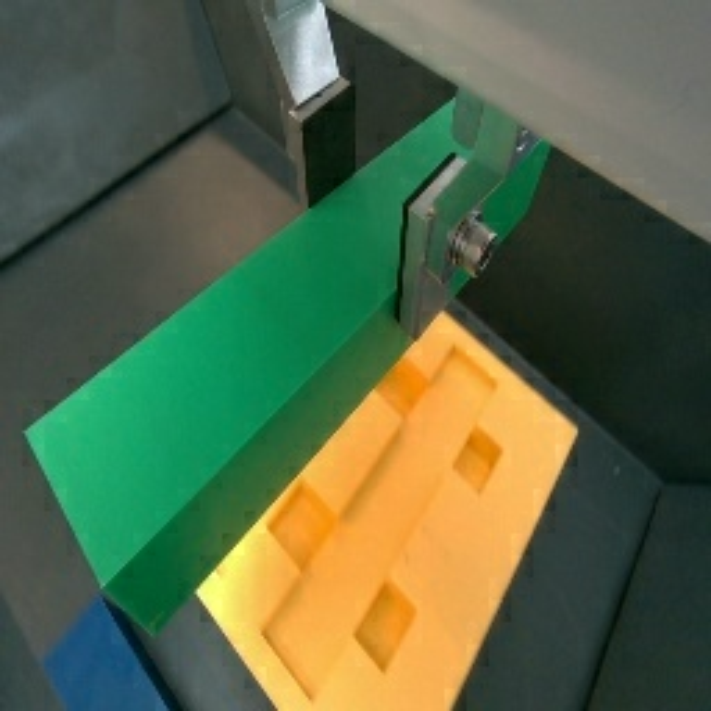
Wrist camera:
Q: i need the depth for the spot at 254,606
In metres, please. Answer in a sentence.
A: It's 0.246 m away.
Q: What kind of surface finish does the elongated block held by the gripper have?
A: It has a smooth, plain surface without any visible pattern.
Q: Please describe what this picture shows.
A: A metal gripper holds a long green block above a yellow-orange slab with rectangular recesses, with dark grey surfaces around them and a blue object partly visible at the lower left.
Q: What's the depth to the board at 417,515? In metres, please. Answer in a sentence.
A: Its depth is about 0.284 m.
Q: camera to the bar at 223,420 distance pls
In metres, please. Tell me briefly.
A: Depth: 0.102 m.
Q: What's the z-distance of the spot at 270,270 from the camera? In metres, please. Tell me briefly.
A: Maybe 0.126 m.
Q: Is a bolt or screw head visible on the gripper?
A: Yes, one is visible.
